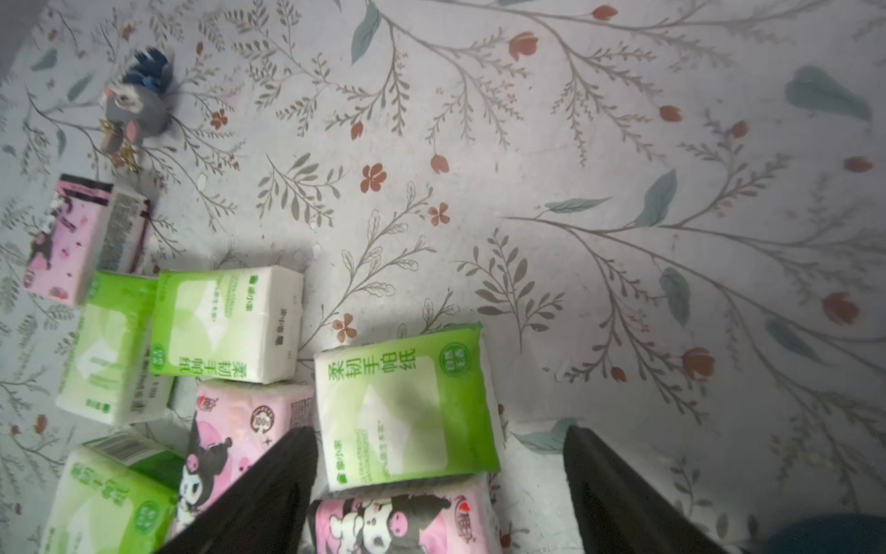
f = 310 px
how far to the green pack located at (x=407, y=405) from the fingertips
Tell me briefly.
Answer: Around 32 millimeters to the green pack located at (x=407, y=405).
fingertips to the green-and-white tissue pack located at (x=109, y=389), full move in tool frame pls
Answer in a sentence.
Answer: Move 174 millimeters to the left, 37 millimeters down and 56 millimeters forward.
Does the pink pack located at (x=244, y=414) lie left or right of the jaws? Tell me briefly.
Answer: Should be left.
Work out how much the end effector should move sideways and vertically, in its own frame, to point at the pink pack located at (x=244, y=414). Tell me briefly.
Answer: Shift 89 millimeters to the left and 29 millimeters down.
